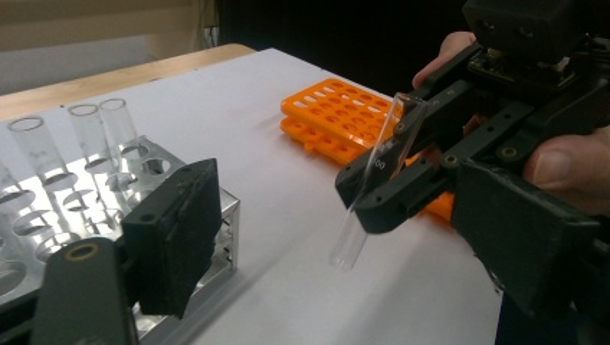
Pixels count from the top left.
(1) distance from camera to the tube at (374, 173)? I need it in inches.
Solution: Approximately 5.6 inches.
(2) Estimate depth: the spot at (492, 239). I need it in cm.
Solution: Approximately 7.9 centimeters.
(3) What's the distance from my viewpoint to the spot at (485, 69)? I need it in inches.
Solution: Approximately 6.1 inches.
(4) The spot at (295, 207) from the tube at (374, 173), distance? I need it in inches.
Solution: Approximately 6.8 inches.
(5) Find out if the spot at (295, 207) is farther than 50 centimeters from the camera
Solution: No.
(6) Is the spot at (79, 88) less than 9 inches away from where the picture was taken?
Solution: No.
